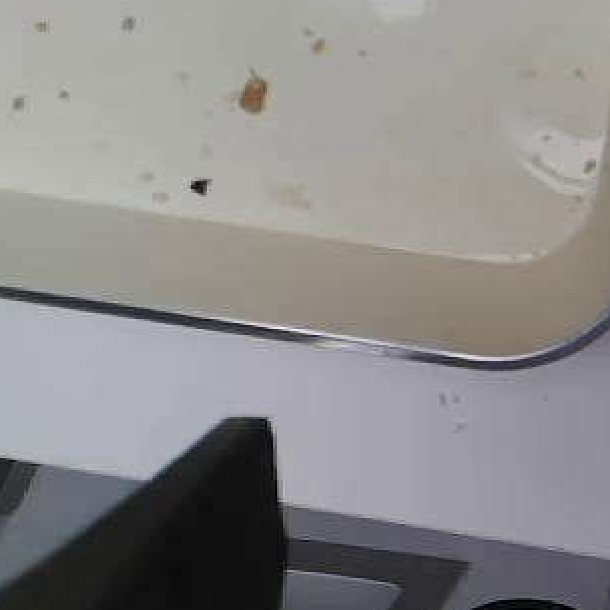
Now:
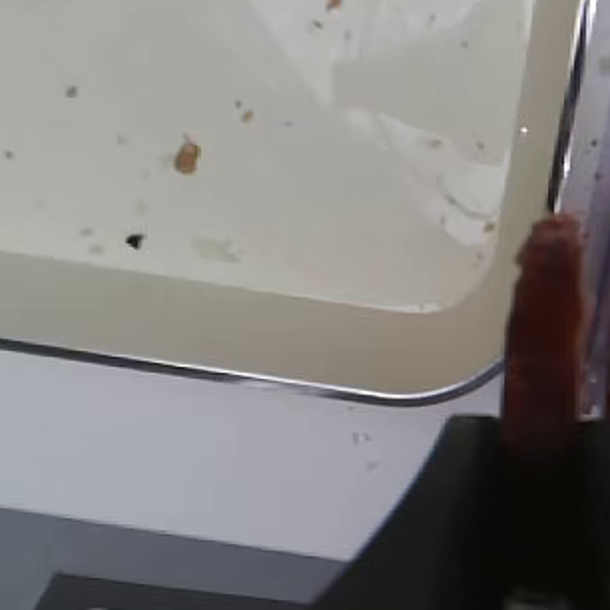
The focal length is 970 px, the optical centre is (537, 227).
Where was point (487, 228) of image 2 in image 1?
[587, 168]
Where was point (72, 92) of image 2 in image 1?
[129, 24]
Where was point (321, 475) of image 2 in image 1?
[409, 439]
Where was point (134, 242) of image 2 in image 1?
[200, 188]
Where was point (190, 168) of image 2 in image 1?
[257, 106]
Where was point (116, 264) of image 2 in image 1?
[182, 212]
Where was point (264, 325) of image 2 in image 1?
[343, 280]
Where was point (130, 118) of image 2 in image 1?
[191, 52]
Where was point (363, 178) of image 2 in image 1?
[448, 114]
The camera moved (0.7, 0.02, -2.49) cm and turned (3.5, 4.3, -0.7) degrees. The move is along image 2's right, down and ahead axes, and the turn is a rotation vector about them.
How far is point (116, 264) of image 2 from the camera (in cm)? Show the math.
In image 1: (182, 212)
Lens distortion: small
Without the rotation = (182, 212) rotated by (-3.5, -4.3, 0.7) degrees = (96, 267)
Parallax in x = 96 - 116 = -20 px
Pixels from centre = 96 - 537 = -441 px
Depth = (focal length × move right - pixels from centre × move ahead) / parallax = (970 × 0.7 - (-441) × (-2.49)) / (-20) = (679 - 1098.09) / (-20) = -419.09 / (-20) = 21.0 cm
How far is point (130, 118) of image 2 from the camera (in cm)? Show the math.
In image 1: (191, 52)
Lens distortion: small
Without the rotation = (191, 52) rotated by (-3.5, -4.3, 0.7) degrees = (112, 104)
Parallax in x = 112 - 130 = -18 px
Pixels from centre = 112 - 537 = -425 px
Depth = (focal length × move right - pixels from centre × move ahead) / parallax = (970 × 0.7 - (-425) × (-2.49)) / (-18) = (679 - 1058.25) / (-18) = -379.25 / (-18) = 21.1 cm
